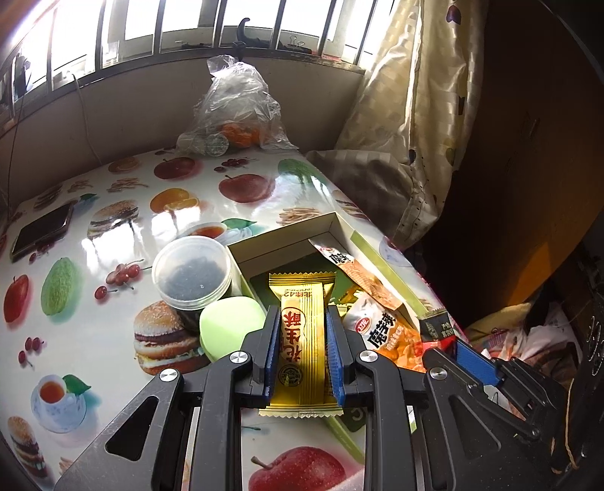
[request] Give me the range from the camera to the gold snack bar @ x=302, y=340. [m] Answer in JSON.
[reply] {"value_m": 0.105}
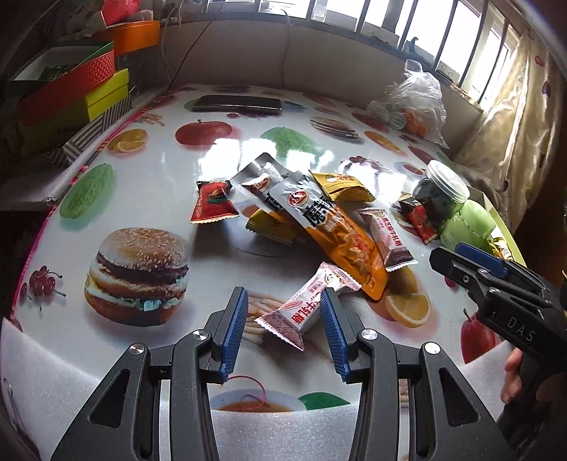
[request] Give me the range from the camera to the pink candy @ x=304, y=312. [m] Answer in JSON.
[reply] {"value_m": 0.127}
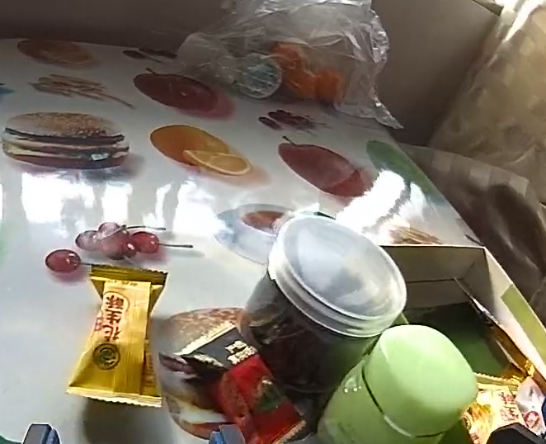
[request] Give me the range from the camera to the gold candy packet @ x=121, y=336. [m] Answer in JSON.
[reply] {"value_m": 0.208}
